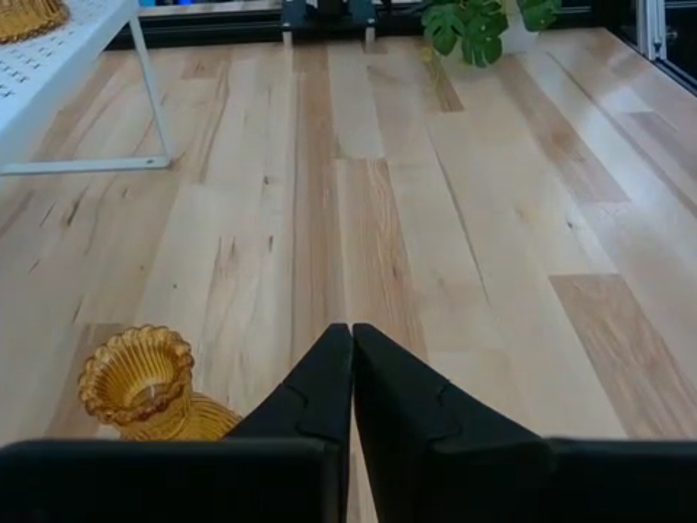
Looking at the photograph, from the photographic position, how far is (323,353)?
8.7 centimetres

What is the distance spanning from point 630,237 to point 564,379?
0.148 m

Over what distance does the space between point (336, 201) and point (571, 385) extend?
0.704 ft

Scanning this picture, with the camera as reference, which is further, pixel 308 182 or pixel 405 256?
pixel 308 182

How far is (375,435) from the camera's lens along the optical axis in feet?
0.272

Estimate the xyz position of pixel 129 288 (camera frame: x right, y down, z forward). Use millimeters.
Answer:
(-151, 19, 313)

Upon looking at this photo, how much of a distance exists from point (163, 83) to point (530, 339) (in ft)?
1.657

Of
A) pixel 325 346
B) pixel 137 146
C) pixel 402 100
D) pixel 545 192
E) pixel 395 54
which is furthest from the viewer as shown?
pixel 395 54

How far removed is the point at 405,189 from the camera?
399 millimetres

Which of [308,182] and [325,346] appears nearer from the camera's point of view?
[325,346]

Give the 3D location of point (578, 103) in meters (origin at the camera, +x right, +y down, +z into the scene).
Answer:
(0.238, -0.164, 0.511)

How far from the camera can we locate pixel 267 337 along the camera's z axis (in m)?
0.285

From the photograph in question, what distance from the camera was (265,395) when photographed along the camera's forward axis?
0.256m

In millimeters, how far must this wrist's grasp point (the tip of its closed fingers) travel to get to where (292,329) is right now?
185

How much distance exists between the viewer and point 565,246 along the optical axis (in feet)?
1.142

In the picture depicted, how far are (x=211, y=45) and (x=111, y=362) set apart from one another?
60.6cm

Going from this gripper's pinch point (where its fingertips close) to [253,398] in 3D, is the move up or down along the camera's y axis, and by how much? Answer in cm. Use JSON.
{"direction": "down", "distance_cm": 5.5}

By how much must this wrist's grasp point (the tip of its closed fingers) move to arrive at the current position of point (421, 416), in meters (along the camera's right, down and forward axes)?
(0.009, 0.001, -0.045)

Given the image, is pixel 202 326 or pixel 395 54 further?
pixel 395 54

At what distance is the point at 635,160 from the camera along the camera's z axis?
17.02 inches

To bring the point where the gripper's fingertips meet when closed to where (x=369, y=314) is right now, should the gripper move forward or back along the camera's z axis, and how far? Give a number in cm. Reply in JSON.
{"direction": "forward", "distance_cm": 19.0}

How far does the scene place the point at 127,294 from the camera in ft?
1.014

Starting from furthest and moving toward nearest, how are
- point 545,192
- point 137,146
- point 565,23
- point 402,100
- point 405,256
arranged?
point 565,23 → point 402,100 → point 137,146 → point 545,192 → point 405,256

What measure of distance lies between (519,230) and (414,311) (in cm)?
11.7

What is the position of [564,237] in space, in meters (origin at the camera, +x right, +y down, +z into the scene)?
(0.156, -0.017, 0.355)

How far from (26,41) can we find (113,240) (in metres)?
0.144

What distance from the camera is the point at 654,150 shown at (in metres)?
0.444
